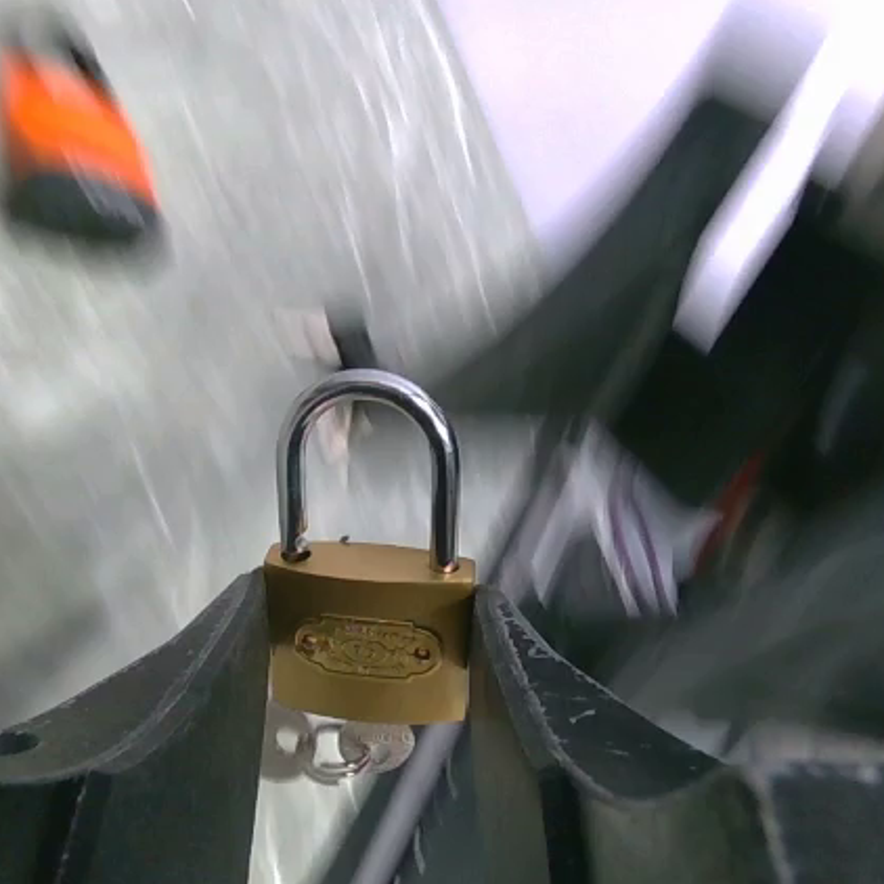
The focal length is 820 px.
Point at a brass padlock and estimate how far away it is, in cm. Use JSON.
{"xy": [367, 619], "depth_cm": 14.3}
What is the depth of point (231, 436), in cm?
28.7
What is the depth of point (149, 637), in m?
0.242
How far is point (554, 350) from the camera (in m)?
0.183
